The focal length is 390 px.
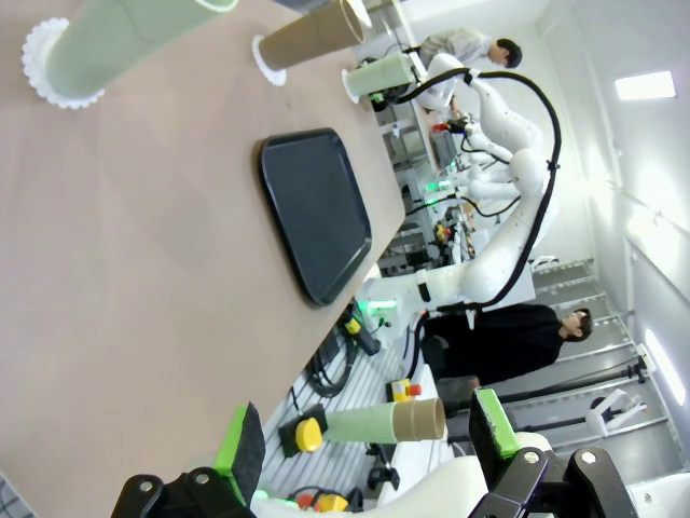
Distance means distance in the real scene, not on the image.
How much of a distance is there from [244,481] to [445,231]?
8.869ft

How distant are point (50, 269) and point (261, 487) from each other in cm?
50.6

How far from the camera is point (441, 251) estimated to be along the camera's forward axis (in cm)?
270.0

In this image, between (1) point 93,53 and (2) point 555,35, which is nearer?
(1) point 93,53

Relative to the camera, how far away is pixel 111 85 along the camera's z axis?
30.3cm

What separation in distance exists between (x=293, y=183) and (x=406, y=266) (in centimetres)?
227.2

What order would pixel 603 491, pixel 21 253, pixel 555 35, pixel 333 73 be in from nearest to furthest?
1. pixel 603 491
2. pixel 21 253
3. pixel 333 73
4. pixel 555 35

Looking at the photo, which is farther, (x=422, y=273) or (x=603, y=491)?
(x=422, y=273)

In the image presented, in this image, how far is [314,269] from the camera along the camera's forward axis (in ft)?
1.961

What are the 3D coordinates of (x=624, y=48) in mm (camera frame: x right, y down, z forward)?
(2456, -1897, 2404)

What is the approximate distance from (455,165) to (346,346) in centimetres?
200.1

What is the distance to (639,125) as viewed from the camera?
2633 mm

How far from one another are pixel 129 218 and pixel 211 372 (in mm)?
168

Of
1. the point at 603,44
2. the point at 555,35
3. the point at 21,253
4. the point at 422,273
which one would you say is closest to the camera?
the point at 21,253

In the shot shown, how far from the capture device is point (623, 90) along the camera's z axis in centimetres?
265.8

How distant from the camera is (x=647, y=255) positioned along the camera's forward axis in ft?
9.966

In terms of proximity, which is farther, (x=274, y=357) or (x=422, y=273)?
(x=422, y=273)

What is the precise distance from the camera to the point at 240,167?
1.574 ft

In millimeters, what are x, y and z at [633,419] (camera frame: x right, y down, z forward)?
(2412, 1276, 2453)

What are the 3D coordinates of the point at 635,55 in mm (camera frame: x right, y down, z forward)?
(2466, -1771, 2298)

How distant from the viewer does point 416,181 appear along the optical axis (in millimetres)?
2558

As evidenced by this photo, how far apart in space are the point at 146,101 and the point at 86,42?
0.133 m

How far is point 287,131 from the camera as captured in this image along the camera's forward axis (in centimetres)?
60.8
